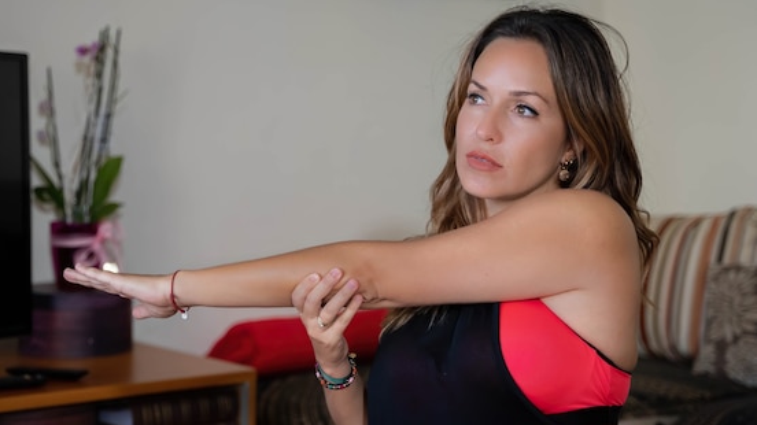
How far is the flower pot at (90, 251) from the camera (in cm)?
271.9
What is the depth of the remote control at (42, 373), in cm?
241.3
